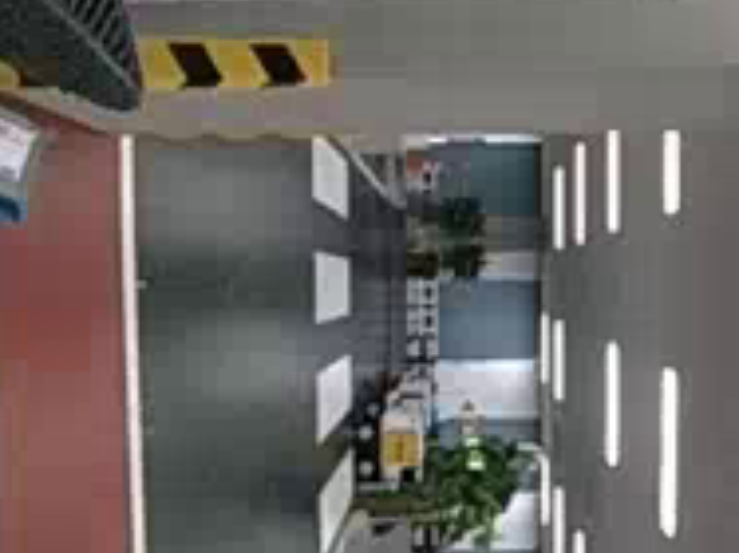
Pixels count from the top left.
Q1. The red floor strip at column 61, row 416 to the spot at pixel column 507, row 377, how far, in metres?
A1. Approximately 12.55 meters

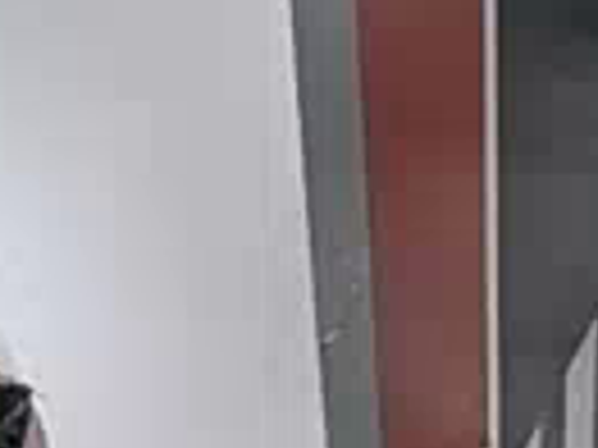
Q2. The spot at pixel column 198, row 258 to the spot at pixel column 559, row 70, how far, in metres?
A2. Approximately 3.63 meters

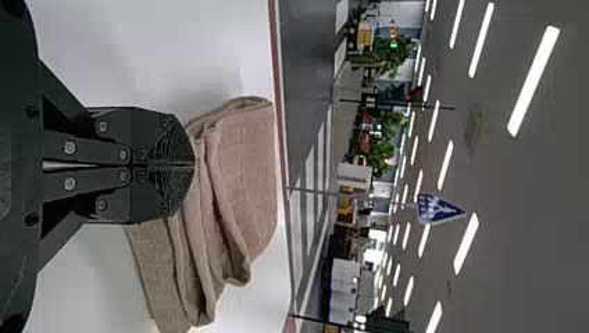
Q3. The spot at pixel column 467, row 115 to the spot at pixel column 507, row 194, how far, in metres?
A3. Approximately 2.49 meters

